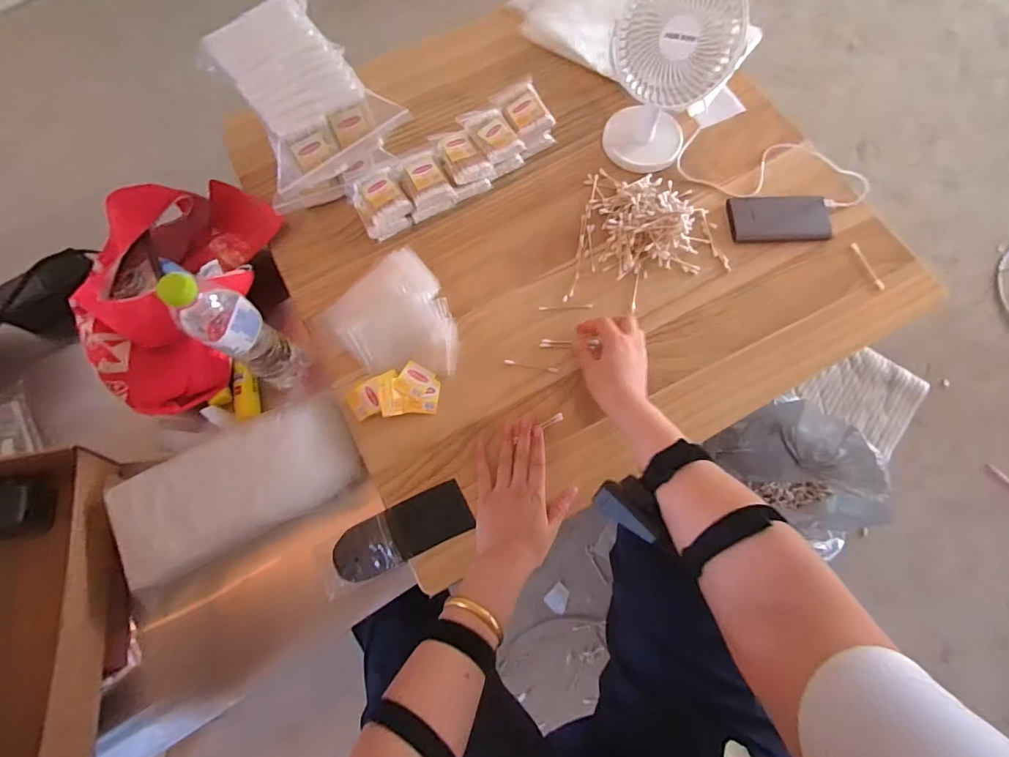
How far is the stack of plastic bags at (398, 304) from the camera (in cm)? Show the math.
Edges: (365, 275), (453, 374)
Physical span ≈ 17.0 cm
Span in pixels = √((453 - 365)² + (374 - 275)²) = 132 px
Focal length ≈ 460 px
Depth = focal length · physical span / span in pixels = 460 · 17.0 / 132 = 59.2 cm
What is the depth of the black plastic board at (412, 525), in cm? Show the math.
Edges: (333, 565), (466, 500)
Physical span ≈ 17.1 cm
Span in pixels = √((466 - 333)² + (565 - 500)²) = 148 px
Depth = focal length · physical span / span in pixels = 460 · 17.1 / 148 = 53.1 cm
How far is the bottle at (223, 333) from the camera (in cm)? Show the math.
Edges: (158, 280), (306, 372)
Physical span ≈ 20.4 cm
Span in pixels = √((306 - 158)² + (372 - 280)²) = 174 px
Depth = focal length · physical span / span in pixels = 460 · 20.4 / 174 = 53.9 cm
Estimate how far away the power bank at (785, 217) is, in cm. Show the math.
Edges: (727, 220), (830, 216)
Physical span ≈ 14.1 cm
Span in pixels = √((830 - 727)² + (220 - 216)²) = 103 px
Depth = focal length · physical span / span in pixels = 460 · 14.1 / 103 = 63.0 cm
